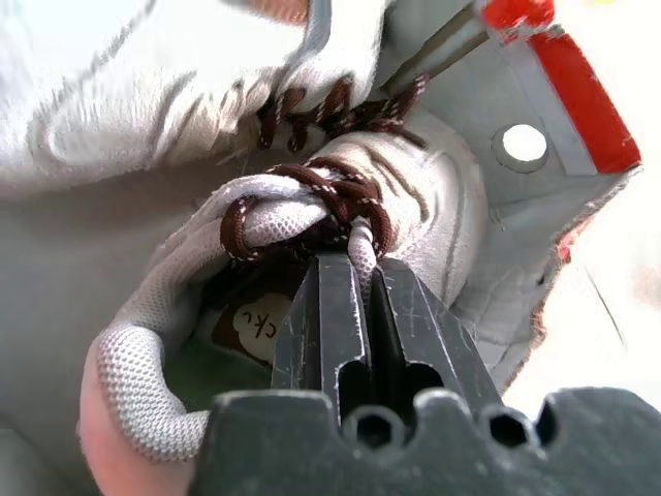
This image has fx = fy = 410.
In camera coordinates, the point at (431, 317) has a depth of 0.07 m.
The image puts the point at (339, 175) at a depth of 0.10 m.
Between the point at (520, 414) and the point at (628, 256), the more distant from the lens is the point at (628, 256).
The camera sees the point at (148, 337) at a depth of 0.08 m.
The image puts the point at (306, 303) at a depth of 0.08 m.
The camera is separated from the point at (344, 310) by 0.07 m.
